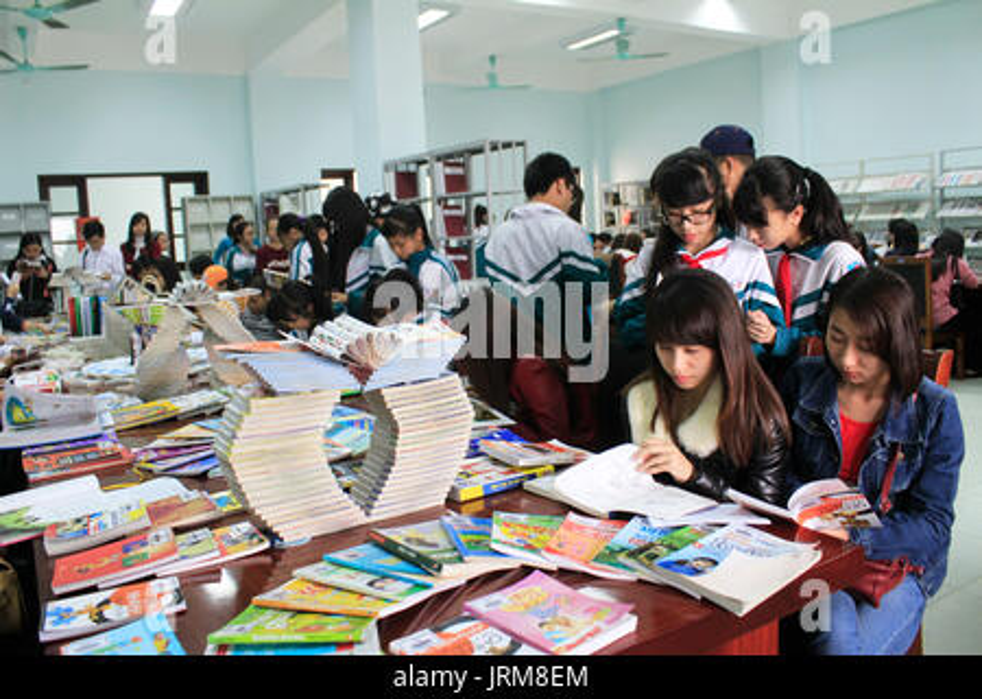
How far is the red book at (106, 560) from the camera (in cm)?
131.2
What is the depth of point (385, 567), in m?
1.238
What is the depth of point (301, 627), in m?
1.058
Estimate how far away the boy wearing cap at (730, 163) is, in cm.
251.8
